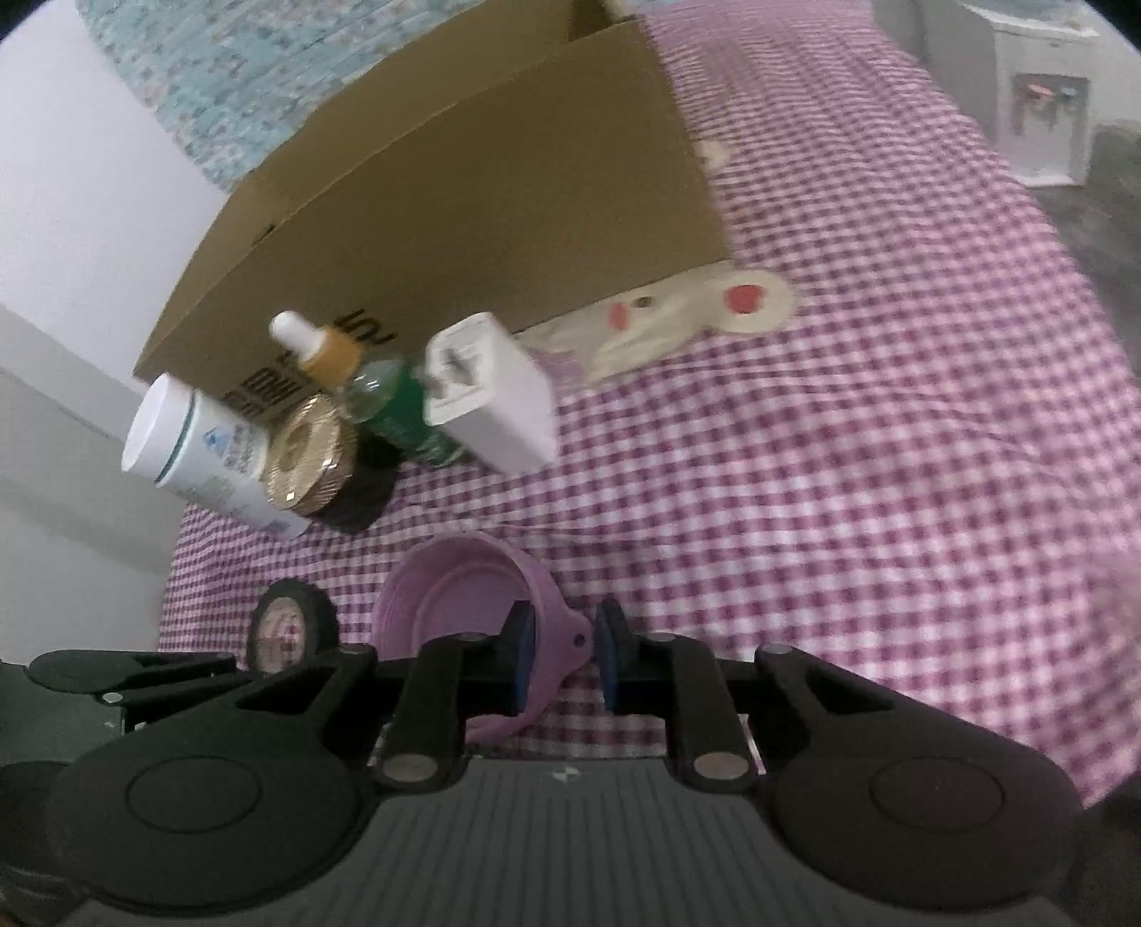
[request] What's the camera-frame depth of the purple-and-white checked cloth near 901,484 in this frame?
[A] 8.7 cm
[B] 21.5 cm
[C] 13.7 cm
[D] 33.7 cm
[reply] [C]
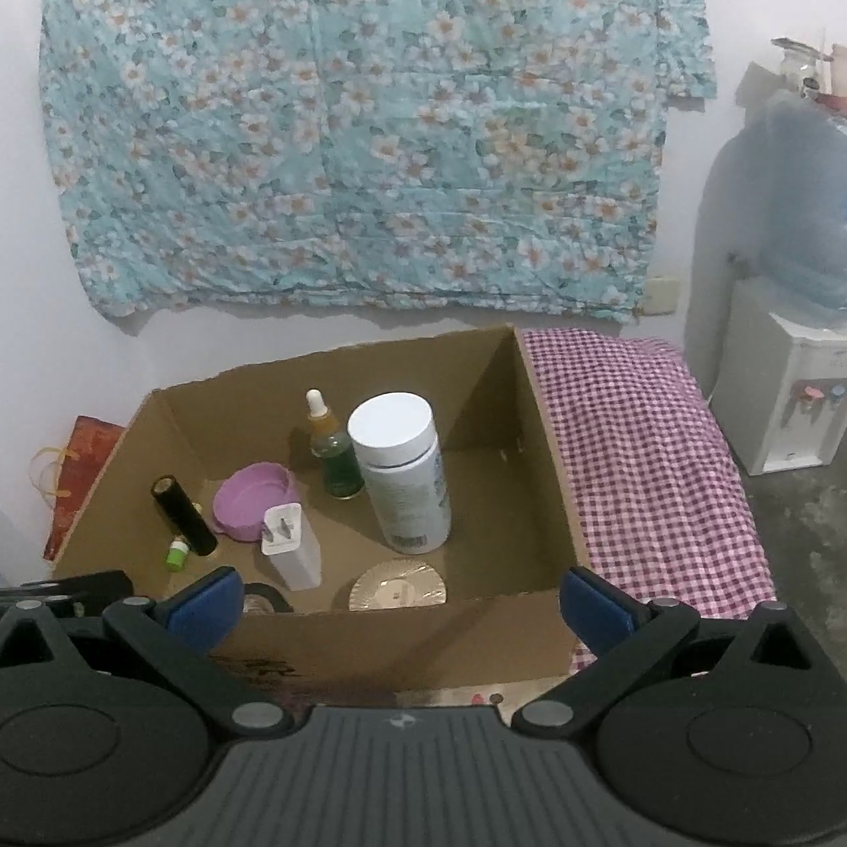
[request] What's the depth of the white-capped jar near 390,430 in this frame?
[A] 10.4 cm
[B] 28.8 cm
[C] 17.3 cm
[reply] [B]
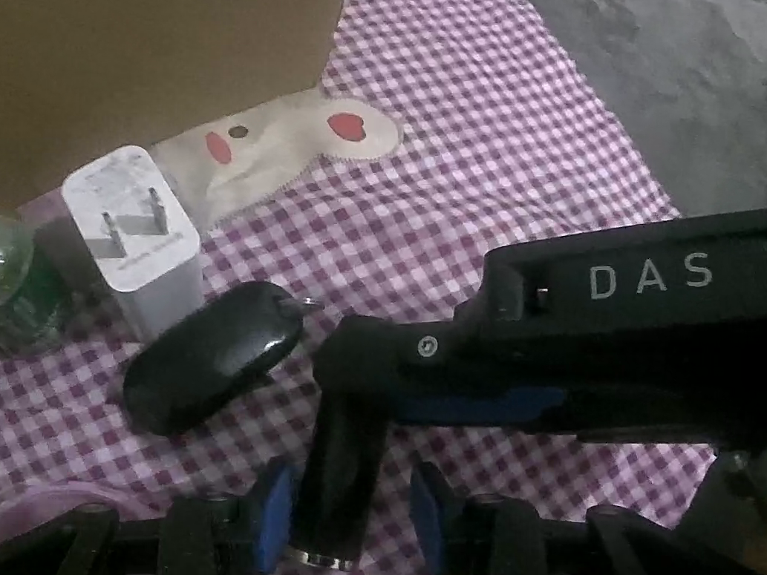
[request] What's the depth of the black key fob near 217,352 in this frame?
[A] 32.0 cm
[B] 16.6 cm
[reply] [B]
